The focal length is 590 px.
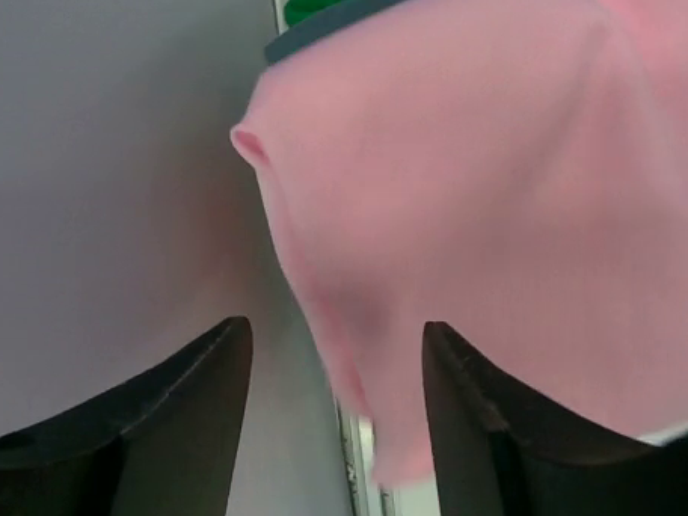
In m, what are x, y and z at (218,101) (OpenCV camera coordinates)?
(-0.068, -0.084, 0.321)

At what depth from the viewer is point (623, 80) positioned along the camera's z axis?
0.554ft

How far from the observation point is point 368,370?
181mm

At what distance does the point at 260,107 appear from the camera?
0.545 feet

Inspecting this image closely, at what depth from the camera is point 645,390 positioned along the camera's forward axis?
18.6cm

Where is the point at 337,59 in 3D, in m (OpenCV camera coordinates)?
(-0.002, -0.056, 0.167)

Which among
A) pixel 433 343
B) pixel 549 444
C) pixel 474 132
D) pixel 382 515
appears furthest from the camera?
pixel 382 515

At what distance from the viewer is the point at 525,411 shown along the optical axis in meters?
0.09

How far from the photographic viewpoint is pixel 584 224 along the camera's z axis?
179mm

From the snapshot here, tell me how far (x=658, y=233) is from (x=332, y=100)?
0.11 metres

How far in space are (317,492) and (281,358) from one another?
9.6 centimetres

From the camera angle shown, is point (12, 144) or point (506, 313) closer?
point (506, 313)

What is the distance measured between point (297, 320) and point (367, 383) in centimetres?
19.6

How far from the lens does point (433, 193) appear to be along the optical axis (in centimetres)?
17.2

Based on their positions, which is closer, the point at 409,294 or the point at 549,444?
the point at 549,444

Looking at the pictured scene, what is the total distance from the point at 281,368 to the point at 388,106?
22.1 cm

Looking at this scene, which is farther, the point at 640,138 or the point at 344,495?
the point at 344,495

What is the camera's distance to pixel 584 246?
0.589 ft

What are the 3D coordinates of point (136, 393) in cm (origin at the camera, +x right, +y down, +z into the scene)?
(-3.3, 2.2, 9.4)

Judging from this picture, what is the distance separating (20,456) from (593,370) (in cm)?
16.7

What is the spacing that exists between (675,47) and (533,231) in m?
0.07

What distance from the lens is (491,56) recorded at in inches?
6.53

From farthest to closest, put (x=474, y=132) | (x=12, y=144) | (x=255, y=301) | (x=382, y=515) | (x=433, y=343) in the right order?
(x=382, y=515)
(x=255, y=301)
(x=12, y=144)
(x=474, y=132)
(x=433, y=343)
